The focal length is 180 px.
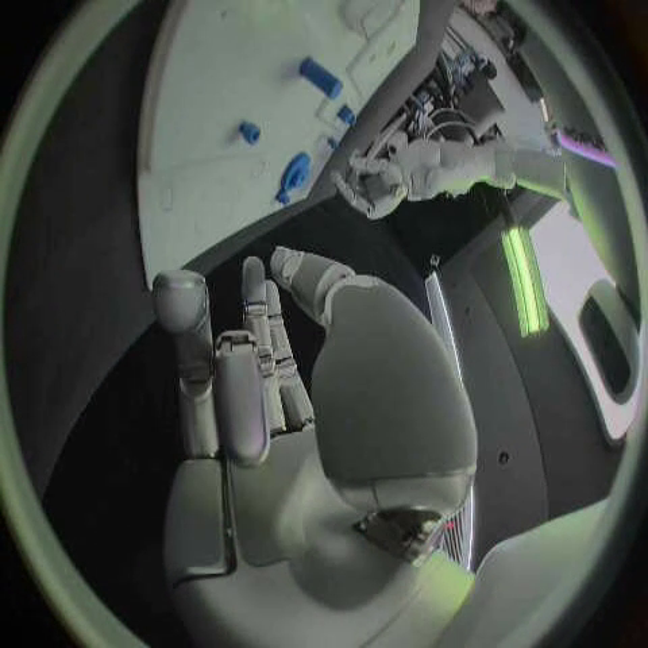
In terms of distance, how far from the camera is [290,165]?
211mm
